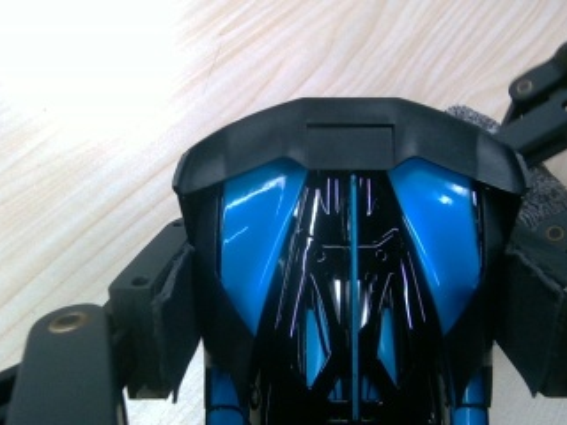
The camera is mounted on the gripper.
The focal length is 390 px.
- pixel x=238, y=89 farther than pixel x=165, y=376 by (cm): 17.0
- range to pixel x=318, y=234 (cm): 7.4
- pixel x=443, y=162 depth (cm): 7.0
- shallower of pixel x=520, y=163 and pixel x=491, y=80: pixel x=520, y=163
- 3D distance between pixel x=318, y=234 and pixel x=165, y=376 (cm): 3.7
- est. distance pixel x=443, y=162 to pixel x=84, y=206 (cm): 18.4
